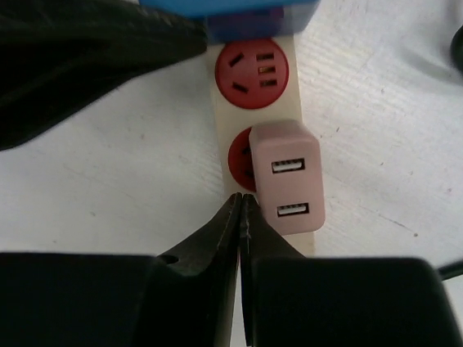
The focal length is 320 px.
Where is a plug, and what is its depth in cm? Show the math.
Pixel: (285, 149)
Edge pixels: (255, 181), (321, 172)
Apparent span = √((321 − 255)² + (181 − 172)²) = 67 px
Actual span ≈ 2.5 cm
Distance = focal length × actual span ÷ apparent span = 320 × 2.5 ÷ 67 = 11.9 cm
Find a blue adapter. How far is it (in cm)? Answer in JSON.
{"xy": [243, 2], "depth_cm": 9.8}
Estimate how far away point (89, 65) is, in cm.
9.7
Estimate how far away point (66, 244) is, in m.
0.225
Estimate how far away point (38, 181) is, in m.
0.216
